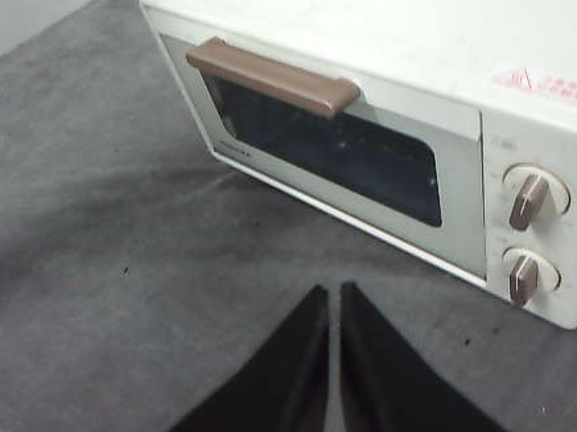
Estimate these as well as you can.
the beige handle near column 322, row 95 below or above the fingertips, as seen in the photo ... Above.
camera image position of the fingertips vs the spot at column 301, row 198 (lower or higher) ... Lower.
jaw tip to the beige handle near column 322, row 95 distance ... 25 cm.
